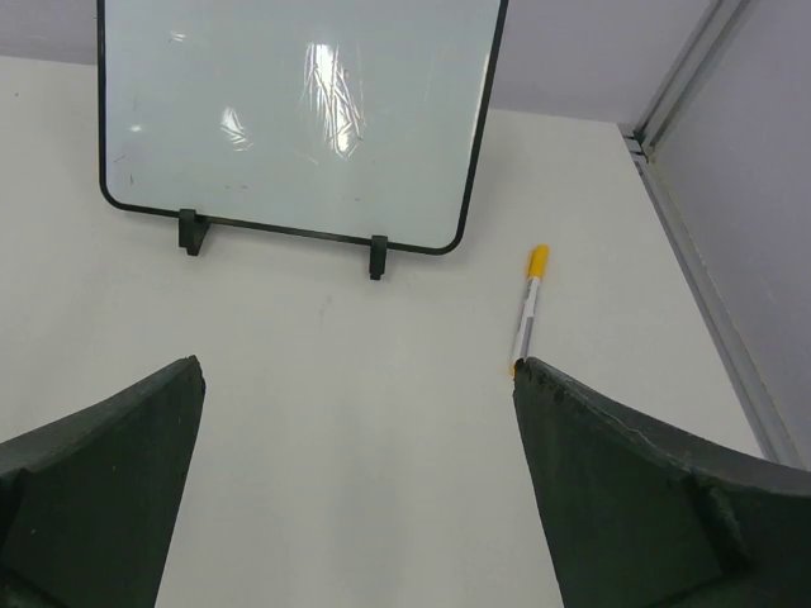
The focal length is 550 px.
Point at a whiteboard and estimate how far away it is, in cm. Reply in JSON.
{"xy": [292, 108], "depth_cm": 41.7}
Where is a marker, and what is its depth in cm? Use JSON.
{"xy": [537, 259], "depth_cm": 48.5}
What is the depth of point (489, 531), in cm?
34.5
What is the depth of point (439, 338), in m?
0.432
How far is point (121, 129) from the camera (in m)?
0.430
